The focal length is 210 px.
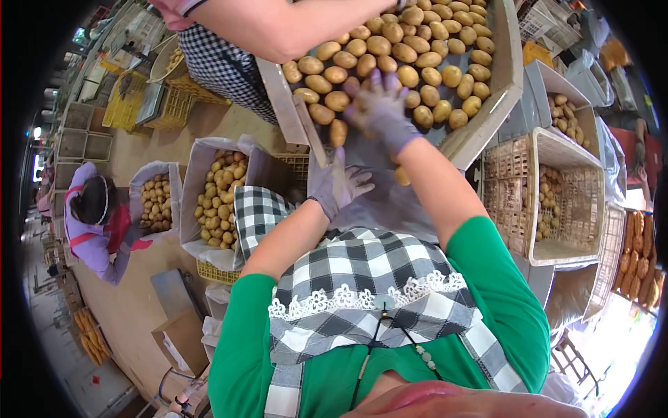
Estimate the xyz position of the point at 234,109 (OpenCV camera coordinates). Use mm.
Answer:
(-822, -818, 1296)

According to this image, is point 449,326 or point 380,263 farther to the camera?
point 380,263

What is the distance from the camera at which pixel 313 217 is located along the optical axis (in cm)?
37.5

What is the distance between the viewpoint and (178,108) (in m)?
1.214

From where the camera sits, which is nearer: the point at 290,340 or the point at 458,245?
the point at 290,340

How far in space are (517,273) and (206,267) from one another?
1390 millimetres

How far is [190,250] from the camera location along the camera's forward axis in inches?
26.50

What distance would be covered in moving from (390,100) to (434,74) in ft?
0.428

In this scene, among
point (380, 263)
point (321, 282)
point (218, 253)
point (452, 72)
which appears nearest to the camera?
point (321, 282)

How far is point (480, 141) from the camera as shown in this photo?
0.341m

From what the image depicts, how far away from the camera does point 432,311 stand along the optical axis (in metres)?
0.182

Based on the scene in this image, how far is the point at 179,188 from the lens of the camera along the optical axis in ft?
2.294

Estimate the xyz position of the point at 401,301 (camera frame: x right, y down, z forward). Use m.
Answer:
(0.062, 0.090, 0.213)

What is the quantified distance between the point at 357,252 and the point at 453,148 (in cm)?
28.9

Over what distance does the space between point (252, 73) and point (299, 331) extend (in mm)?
491

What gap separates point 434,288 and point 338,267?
11.2 cm

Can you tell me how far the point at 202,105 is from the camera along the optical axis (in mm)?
1282

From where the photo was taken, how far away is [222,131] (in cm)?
130.5

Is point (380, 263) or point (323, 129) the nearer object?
point (380, 263)

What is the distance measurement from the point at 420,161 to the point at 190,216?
32.91 inches

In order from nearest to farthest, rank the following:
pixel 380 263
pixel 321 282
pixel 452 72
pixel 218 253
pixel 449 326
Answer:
pixel 449 326, pixel 321 282, pixel 380 263, pixel 452 72, pixel 218 253

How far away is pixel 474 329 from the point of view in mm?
152

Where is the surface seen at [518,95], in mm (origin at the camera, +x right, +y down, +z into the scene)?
(384, -271, 291)
